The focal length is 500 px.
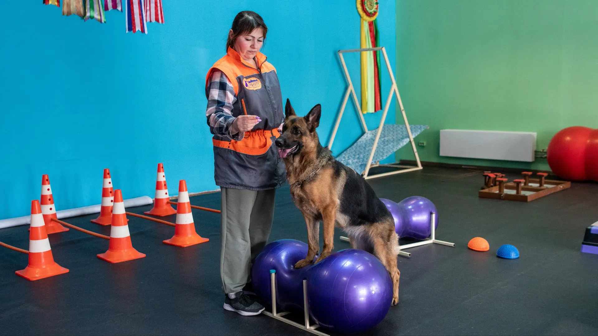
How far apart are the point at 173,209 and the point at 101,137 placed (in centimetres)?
121

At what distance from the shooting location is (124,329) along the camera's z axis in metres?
2.58

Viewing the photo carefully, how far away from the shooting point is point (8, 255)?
399 centimetres

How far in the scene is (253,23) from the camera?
2.35m

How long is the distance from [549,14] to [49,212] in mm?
6764

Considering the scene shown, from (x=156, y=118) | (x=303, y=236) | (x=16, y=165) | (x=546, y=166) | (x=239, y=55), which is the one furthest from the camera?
(x=546, y=166)

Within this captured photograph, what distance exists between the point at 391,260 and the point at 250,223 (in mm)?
799

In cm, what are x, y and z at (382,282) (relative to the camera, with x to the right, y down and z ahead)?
(39, 54, 236)

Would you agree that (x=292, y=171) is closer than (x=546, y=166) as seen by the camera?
Yes

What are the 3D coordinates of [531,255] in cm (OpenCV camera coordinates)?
(168, 63, 362)

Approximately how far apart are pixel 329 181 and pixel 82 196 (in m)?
3.88

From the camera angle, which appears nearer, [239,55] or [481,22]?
[239,55]

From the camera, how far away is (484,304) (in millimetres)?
2752

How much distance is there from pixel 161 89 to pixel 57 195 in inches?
67.0

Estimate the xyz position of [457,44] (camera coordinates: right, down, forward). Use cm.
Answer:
(251, -195, 795)

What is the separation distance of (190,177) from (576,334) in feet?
16.1

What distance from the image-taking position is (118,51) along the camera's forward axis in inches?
223

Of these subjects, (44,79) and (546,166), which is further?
(546,166)

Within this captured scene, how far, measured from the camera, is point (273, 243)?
8.89 ft

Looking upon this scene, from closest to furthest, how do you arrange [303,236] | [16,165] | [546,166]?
[303,236], [16,165], [546,166]

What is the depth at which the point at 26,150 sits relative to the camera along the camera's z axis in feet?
16.8

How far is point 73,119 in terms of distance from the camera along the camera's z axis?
17.7ft

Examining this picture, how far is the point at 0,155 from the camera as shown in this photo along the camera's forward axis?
495 cm
